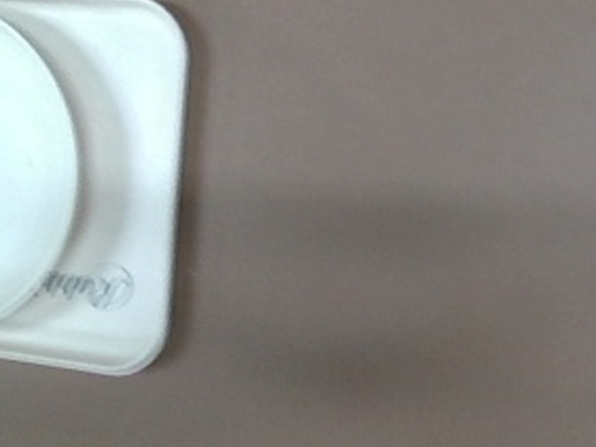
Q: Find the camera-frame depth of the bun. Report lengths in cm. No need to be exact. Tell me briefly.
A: I can't tell, because I don't see any bun.
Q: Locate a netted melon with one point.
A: I don't see a netted melon.
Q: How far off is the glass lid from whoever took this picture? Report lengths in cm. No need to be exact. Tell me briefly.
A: I can't see the glass lid here.
